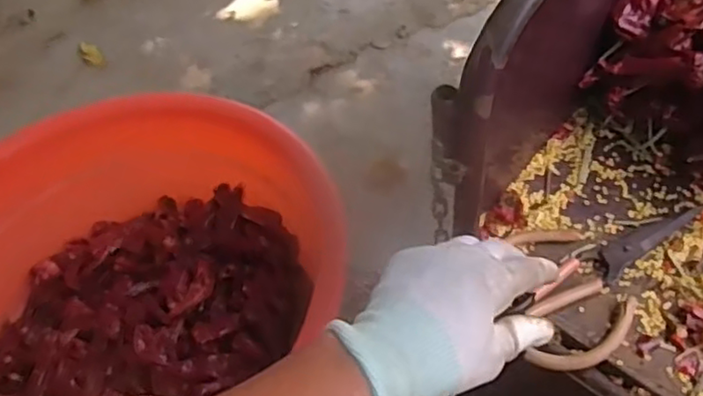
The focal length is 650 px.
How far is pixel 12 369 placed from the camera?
89.9 cm

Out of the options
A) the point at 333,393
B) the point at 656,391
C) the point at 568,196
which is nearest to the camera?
the point at 333,393

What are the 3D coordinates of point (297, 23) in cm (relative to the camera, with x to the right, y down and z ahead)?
(-10.7, -35.2, 127.3)

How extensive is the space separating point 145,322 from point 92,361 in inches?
3.13

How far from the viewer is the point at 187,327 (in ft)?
2.762

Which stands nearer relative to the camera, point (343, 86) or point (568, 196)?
point (568, 196)

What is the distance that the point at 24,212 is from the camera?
94.2cm

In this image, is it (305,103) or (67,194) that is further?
(305,103)

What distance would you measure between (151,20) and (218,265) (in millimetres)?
682

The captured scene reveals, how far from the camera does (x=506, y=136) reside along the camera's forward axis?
547 mm

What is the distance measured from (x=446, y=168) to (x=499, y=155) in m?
0.142

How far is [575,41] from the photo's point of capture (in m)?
0.529

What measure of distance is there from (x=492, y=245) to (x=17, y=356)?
2.406ft

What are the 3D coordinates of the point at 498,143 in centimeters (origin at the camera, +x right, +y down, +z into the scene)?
(12.6, -4.8, 54.2)

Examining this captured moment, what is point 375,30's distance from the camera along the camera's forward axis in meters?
1.264

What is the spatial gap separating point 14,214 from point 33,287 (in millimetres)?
110

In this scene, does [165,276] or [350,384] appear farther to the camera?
[165,276]

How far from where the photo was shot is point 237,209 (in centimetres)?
94.3

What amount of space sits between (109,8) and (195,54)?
29.3 centimetres

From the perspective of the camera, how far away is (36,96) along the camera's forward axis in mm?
1271

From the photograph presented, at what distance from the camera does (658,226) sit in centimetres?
50.4

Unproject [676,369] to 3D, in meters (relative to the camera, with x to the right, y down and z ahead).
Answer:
(0.218, 0.113, 0.437)

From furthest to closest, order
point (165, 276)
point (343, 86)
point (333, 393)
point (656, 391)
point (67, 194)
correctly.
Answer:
point (343, 86) > point (67, 194) > point (165, 276) > point (656, 391) > point (333, 393)
